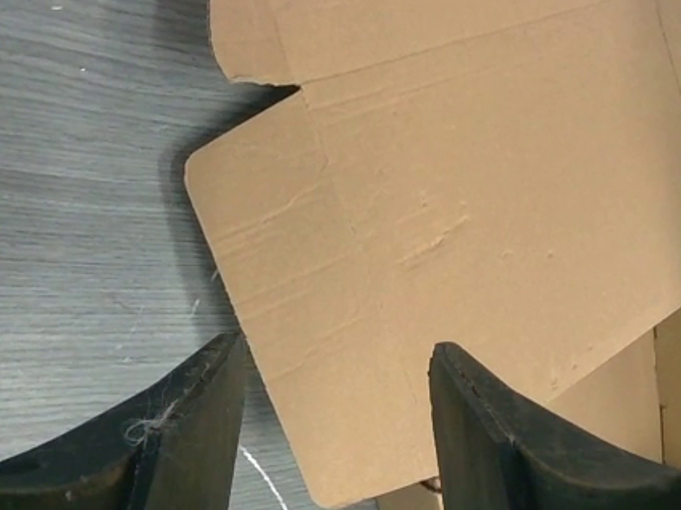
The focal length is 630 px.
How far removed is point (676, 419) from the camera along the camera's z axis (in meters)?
0.461

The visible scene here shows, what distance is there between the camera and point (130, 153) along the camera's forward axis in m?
0.244

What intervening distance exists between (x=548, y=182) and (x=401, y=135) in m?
0.089

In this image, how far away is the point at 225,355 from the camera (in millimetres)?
127

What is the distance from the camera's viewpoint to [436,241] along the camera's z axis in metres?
0.282

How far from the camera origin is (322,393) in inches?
10.15

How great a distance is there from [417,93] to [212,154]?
0.319 feet

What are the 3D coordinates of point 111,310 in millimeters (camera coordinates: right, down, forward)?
(-91, 22, 248)

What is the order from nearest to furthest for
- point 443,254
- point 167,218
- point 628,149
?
point 167,218 → point 443,254 → point 628,149

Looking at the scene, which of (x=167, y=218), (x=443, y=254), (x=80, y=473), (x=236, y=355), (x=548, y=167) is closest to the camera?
(x=80, y=473)

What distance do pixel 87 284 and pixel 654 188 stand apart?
29.9cm

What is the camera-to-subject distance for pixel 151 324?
258 mm

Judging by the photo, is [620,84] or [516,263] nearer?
[516,263]

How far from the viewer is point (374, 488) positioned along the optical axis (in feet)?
0.872

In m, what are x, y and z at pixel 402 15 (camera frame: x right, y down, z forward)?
(0.028, -0.106, 0.279)

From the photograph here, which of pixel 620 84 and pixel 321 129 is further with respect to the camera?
pixel 620 84

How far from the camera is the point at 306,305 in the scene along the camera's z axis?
25.5 centimetres

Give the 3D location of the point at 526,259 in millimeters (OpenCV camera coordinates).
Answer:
(91, 2, 306)

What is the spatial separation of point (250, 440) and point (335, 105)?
0.156m

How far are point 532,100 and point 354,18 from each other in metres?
0.104

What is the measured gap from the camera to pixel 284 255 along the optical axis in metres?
0.252

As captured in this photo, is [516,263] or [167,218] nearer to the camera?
[167,218]

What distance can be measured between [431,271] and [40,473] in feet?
0.743
